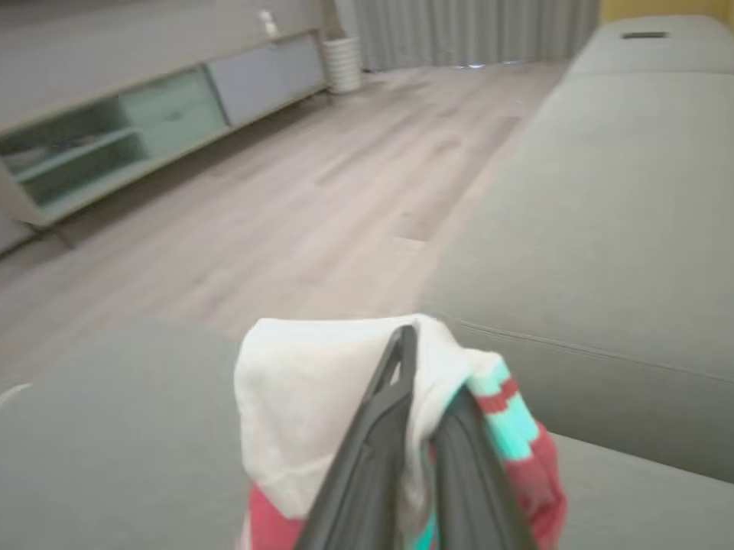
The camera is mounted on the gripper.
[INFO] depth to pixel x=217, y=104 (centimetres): 217.7
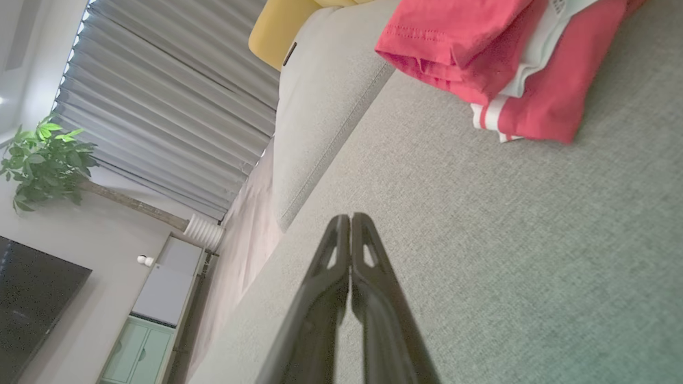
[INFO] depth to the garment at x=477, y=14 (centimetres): 17.4
